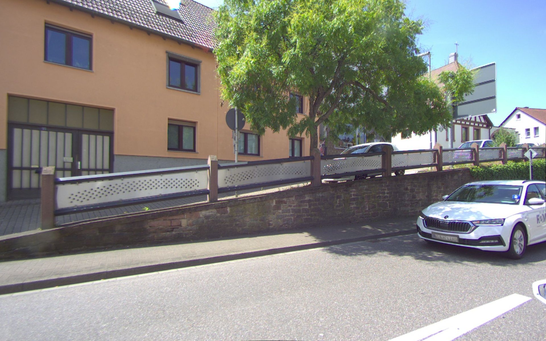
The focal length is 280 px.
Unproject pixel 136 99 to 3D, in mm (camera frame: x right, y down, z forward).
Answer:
(-5378, -2705, 10845)

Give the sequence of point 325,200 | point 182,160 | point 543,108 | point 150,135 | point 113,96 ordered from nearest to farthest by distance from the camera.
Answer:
point 325,200, point 113,96, point 150,135, point 182,160, point 543,108

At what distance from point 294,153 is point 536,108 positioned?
45.1 metres

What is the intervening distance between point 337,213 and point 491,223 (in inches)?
150

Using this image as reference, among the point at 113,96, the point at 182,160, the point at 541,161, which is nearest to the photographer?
the point at 113,96

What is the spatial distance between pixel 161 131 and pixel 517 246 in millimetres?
11525

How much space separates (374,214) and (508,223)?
13.3 feet

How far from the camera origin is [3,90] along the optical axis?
8496 millimetres

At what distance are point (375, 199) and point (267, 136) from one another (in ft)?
24.4

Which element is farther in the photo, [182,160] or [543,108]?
[543,108]

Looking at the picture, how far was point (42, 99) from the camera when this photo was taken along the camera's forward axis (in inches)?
357

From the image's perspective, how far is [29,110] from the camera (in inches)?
357

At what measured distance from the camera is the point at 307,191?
790 cm

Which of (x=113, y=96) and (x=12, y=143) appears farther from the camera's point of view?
(x=113, y=96)

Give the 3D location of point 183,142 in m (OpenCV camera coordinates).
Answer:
(-4.05, -1.27, 12.42)

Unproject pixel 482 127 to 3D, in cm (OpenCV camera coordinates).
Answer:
(2313, -484, 3127)

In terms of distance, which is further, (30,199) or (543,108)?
(543,108)

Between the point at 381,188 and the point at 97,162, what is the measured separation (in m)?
10.2

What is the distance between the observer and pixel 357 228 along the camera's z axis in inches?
310

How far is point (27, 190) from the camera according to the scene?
29.7ft

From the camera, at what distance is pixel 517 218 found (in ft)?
17.8

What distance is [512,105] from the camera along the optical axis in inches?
1607

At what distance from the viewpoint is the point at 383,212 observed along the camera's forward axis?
943 cm
